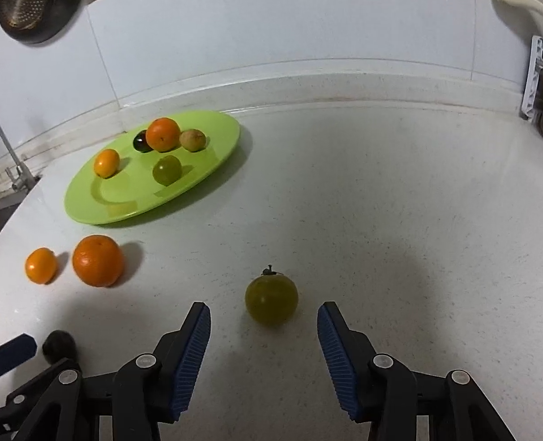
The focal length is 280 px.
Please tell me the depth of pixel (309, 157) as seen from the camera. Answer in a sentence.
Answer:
Pixel (309, 157) sits 26.3 cm from the camera.
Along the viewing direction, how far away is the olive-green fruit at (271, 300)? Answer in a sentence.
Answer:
In this image, the depth of the olive-green fruit at (271, 300) is roughly 13.2 cm.
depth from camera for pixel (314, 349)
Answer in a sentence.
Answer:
Measured from the camera, pixel (314, 349) is 13.2 cm away.
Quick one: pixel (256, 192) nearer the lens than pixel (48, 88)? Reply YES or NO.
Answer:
YES.
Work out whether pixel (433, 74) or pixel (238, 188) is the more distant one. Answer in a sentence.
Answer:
From the camera's viewpoint, the farther of pixel (433, 74) and pixel (238, 188) is pixel (433, 74).
